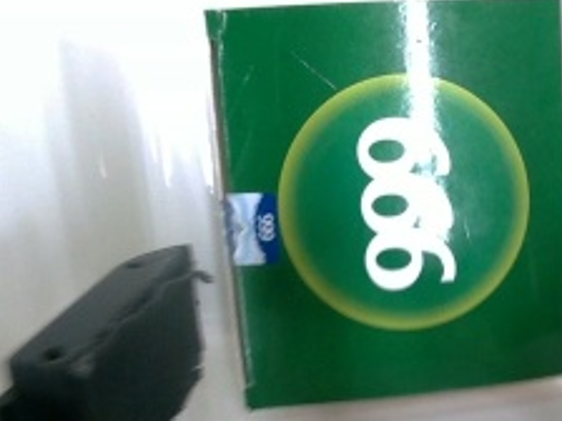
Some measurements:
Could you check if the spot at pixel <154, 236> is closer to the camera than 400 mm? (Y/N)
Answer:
Y
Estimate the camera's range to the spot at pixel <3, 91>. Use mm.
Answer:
201 mm
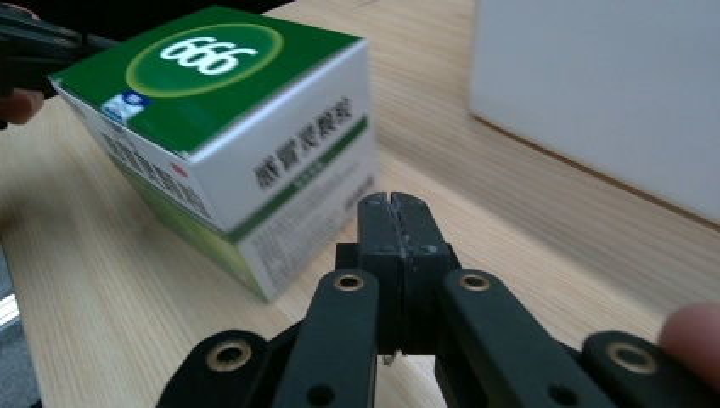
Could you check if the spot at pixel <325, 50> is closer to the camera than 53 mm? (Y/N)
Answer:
N
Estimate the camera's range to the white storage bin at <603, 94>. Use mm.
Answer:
147 mm
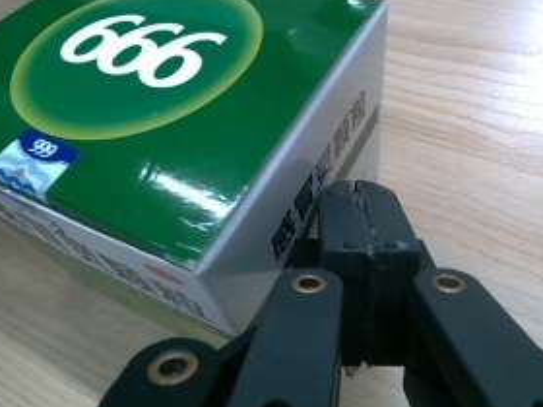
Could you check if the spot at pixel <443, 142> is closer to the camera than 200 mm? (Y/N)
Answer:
Y
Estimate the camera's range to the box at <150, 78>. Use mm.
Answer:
90 mm
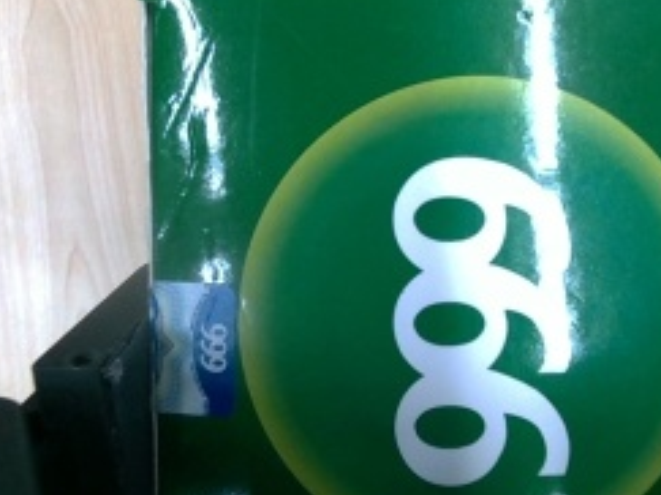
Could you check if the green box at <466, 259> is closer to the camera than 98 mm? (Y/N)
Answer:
Y
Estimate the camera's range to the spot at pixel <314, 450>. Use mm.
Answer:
72 mm
